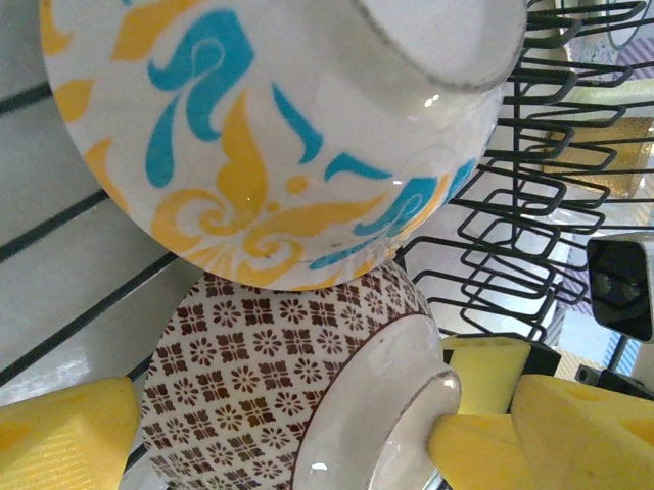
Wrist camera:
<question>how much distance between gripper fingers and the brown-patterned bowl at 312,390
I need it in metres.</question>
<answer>0.003 m</answer>
